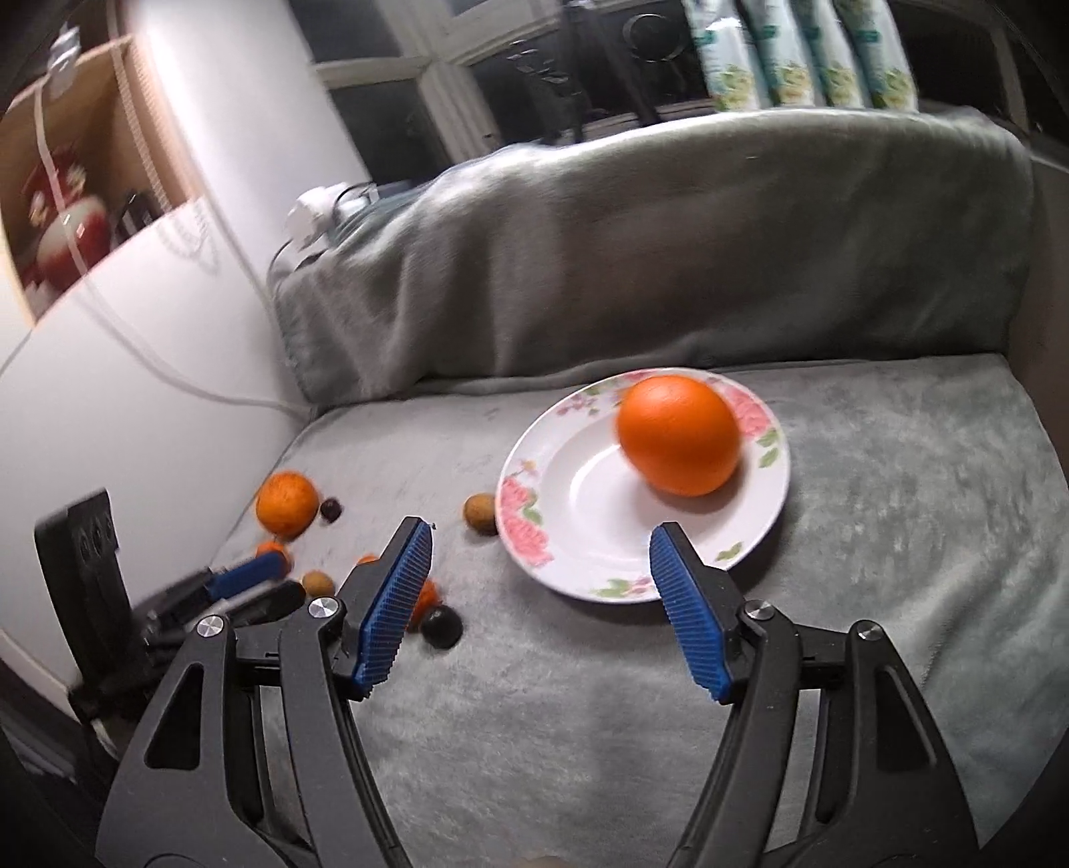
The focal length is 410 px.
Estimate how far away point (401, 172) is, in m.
0.819
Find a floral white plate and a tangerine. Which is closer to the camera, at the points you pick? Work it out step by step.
Floral white plate: pixel (576, 513), depth: about 26.0 cm
Tangerine: pixel (677, 429), depth: about 20.3 cm
Compare the depths: 20.3 < 26.0
Closer to the camera: tangerine
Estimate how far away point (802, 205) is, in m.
0.208
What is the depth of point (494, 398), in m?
0.405
